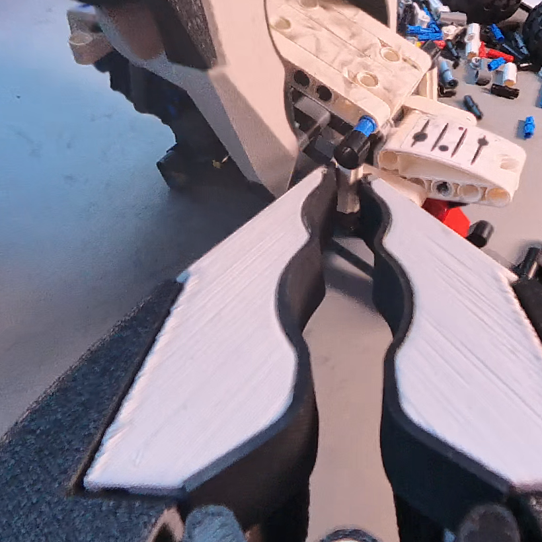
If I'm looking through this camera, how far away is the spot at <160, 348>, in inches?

It's about 3.4 in away.

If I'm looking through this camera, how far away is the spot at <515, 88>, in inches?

It's about 10.8 in away.

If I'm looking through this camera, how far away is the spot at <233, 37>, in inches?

It's about 4.9 in away.

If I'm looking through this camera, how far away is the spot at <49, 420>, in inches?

It's about 3.1 in away.

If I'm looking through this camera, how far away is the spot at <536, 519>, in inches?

It's about 2.3 in away.

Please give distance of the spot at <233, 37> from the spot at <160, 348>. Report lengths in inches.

roughly 3.0 in

